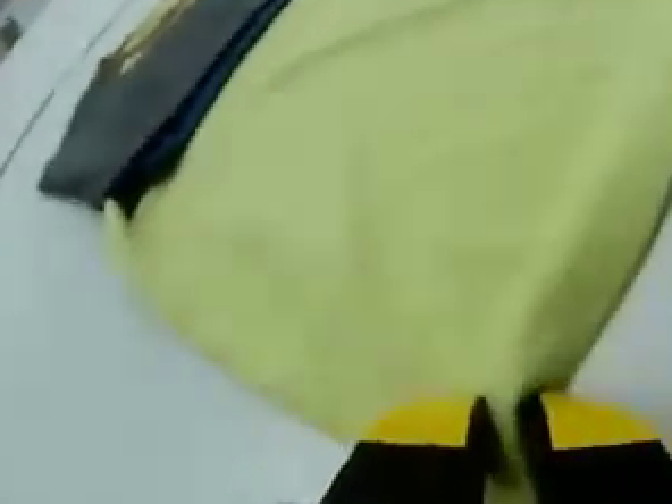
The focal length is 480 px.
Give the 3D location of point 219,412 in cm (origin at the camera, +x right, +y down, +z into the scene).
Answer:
(-4.5, 5.6, 16.4)

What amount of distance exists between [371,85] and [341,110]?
0.66 inches

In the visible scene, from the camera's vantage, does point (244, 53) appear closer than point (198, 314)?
No

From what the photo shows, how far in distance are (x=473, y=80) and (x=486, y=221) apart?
0.216 feet

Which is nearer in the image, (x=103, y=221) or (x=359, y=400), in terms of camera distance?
(x=359, y=400)

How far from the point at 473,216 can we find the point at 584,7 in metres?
0.113

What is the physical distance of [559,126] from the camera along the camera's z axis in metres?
0.148

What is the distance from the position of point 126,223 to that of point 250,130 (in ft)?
0.272

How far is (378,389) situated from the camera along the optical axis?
13.9 centimetres

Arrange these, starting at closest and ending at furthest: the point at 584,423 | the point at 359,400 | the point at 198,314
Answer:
1. the point at 584,423
2. the point at 359,400
3. the point at 198,314

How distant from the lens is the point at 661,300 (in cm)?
10.9

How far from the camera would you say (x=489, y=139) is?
15.9 centimetres

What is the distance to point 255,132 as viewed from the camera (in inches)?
8.69

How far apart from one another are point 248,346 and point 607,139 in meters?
0.142

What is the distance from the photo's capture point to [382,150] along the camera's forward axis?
7.04 inches

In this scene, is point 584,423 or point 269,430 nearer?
point 584,423

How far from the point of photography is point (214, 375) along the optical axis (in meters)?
0.171

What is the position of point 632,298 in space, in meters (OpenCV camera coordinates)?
(0.080, 0.015, 0.114)

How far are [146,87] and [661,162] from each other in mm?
302

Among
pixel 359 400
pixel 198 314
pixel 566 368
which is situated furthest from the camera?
pixel 198 314

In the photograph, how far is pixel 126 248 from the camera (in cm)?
22.6

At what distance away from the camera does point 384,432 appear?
101 mm

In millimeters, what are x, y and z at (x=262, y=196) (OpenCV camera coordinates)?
(-31, -22, 198)
